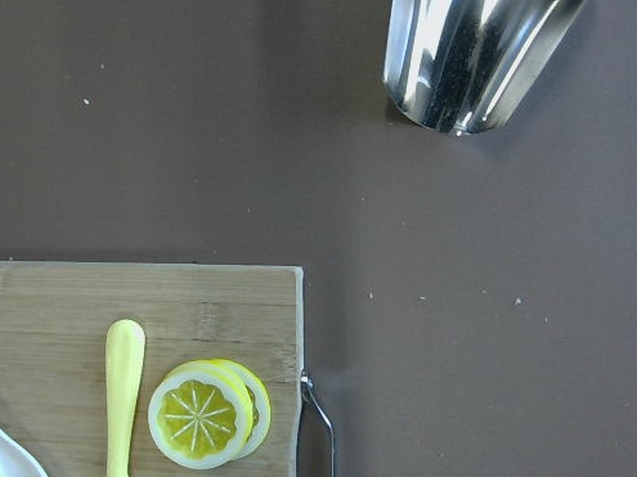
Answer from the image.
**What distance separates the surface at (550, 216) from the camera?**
~32.4 centimetres.

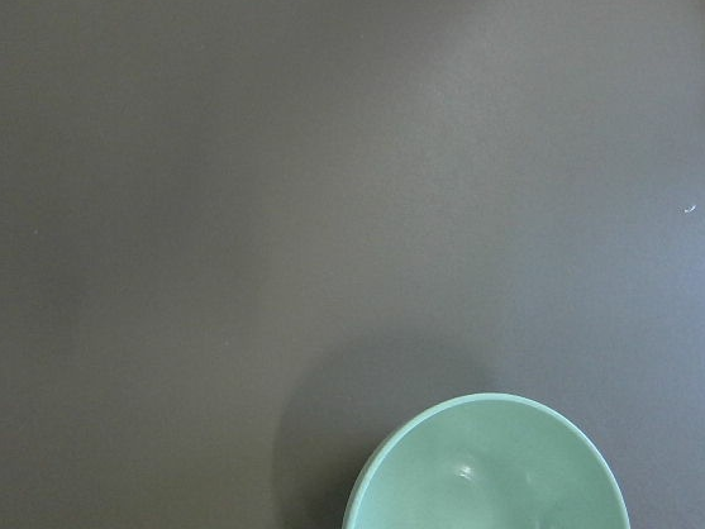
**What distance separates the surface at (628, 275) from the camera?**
~35.7 centimetres.

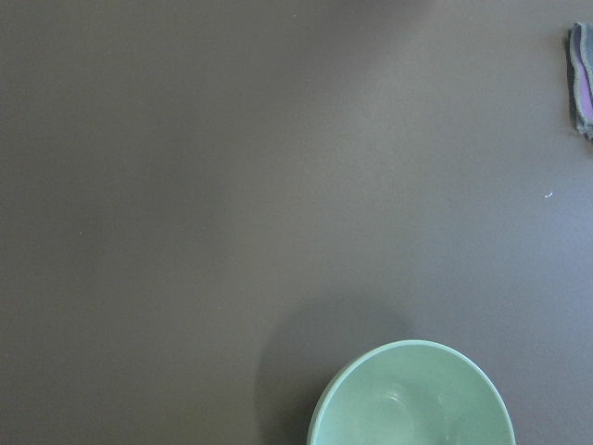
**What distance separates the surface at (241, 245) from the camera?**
~30.7 centimetres.

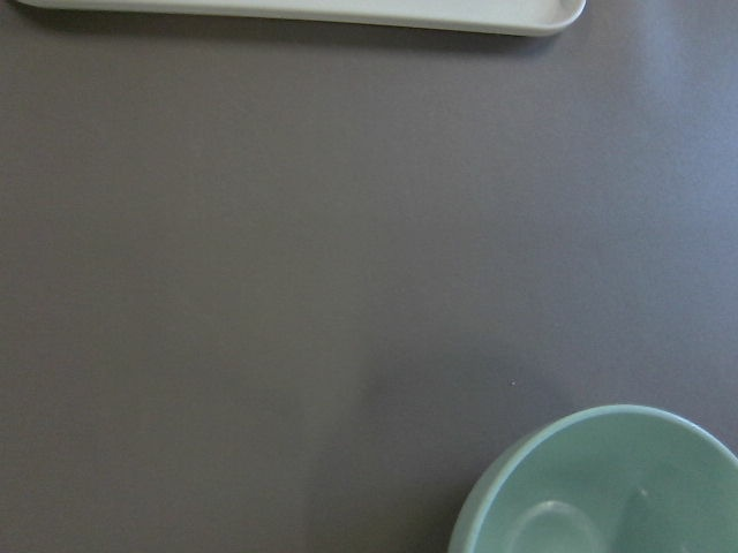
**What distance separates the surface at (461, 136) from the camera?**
~27.7 centimetres.

